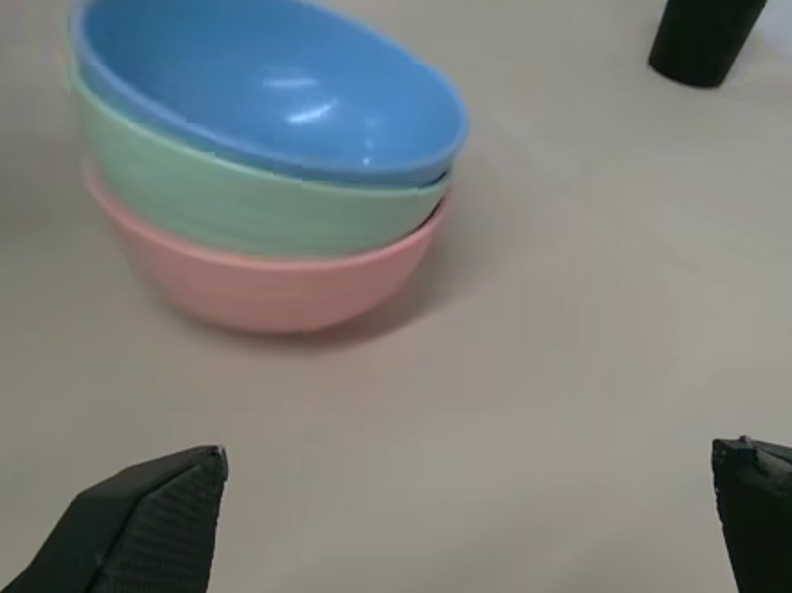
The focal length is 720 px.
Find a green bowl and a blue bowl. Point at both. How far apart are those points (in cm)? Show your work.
Green bowl: pixel (210, 201), depth ≈ 21.7 cm
Blue bowl: pixel (378, 116), depth ≈ 30.1 cm
Gap across the image ≈ 7.5 cm
Depth gap = 30.1 - 21.7 = 8.4 cm
Total distance = sqrt(gap across the image^2 + depth gap^2) = sqrt(7.5^2 + 8.4^2) = 11.3 cm
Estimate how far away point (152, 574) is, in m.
0.07
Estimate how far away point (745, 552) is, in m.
0.09
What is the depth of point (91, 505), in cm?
7.5
